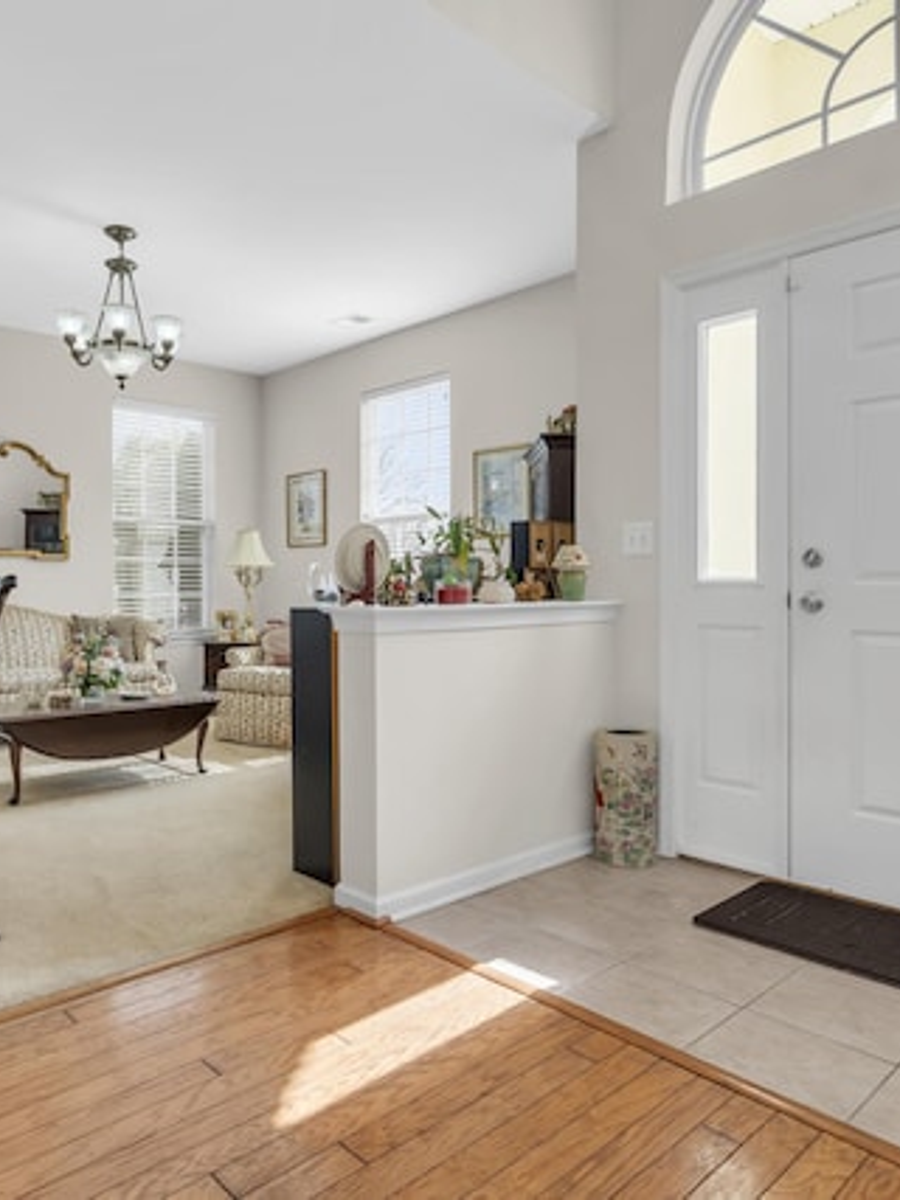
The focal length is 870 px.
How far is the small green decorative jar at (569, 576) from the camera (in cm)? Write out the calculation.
Endpoints: (571, 544), (571, 601)
Physical size ~ 21.5 cm
Apparent size = 601 - 544 = 57 px
Distance from the camera = focal length * physical size / apparent size = 870 * 21.5 / 57 = 328.2 cm
